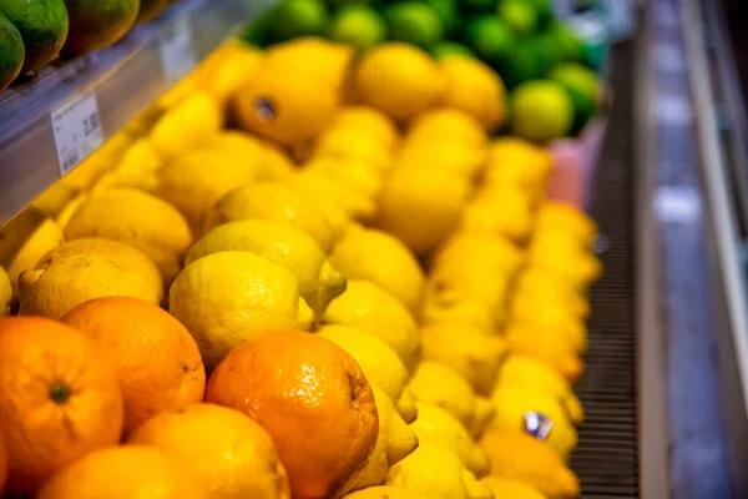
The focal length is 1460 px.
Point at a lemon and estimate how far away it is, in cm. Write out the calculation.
Position in the image: (278, 252)
Opposite edges: (213, 228), (344, 282)
Apparent span = √((344 − 213)² + (282 − 228)²) = 142 px
Real span ≈ 7.9 cm
Distance from the camera = focal length × real span / apparent span = 1460 × 7.9 / 142 = 81.2 cm
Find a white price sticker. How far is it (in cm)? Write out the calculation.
Position in the image: (76, 131)
Opposite edges: (66, 172), (85, 94)
Apparent span = √((85 − 66)² + (172 − 94)²) = 80 px
Real span ≈ 4.6 cm
Distance from the camera = focal length × real span / apparent span = 1460 × 4.6 / 80 = 83.9 cm
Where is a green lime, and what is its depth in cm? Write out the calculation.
Position in the image: (579, 91)
Opposite edges: (569, 62), (589, 120)
Apparent span = √((589 − 569)² + (120 − 62)²) = 61 px
Real span ≈ 6.1 cm
Distance from the camera = focal length × real span / apparent span = 1460 × 6.1 / 61 = 146.0 cm
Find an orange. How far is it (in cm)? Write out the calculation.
Position in the image: (143, 354)
Opposite edges: (95, 298), (188, 403)
Apparent span = √((188 − 95)² + (403 − 298)²) = 140 px
Real span ≈ 6.7 cm
Distance from the camera = focal length × real span / apparent span = 1460 × 6.7 / 140 = 69.9 cm
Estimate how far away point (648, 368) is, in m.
1.059
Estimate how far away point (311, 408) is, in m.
0.686
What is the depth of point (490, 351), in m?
1.001
